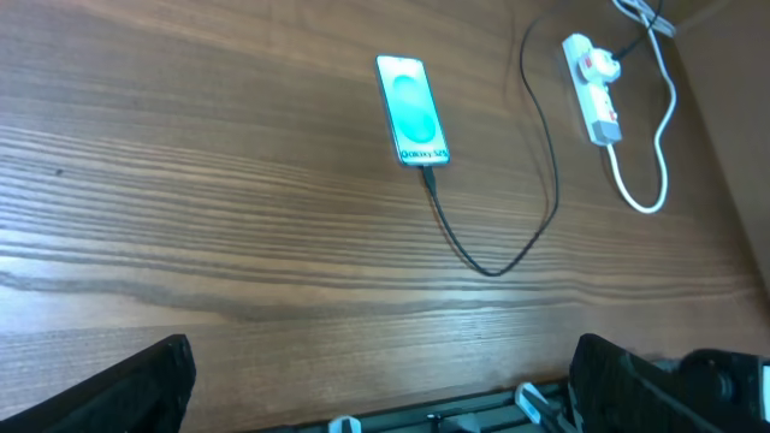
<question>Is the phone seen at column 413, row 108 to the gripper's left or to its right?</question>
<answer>right</answer>
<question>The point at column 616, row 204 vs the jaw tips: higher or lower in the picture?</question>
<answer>higher</answer>
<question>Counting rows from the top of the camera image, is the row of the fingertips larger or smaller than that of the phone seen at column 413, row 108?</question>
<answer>larger</answer>
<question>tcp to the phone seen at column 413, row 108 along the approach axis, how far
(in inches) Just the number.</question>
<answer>16.3</answer>
